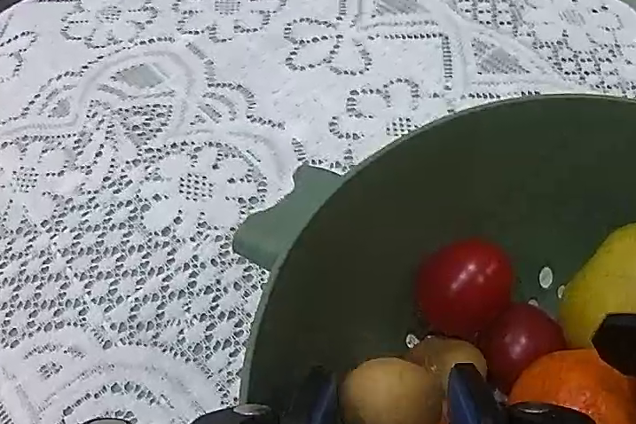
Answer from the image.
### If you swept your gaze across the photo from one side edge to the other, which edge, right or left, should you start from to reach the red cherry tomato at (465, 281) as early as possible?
right

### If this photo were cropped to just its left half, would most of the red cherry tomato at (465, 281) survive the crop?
no

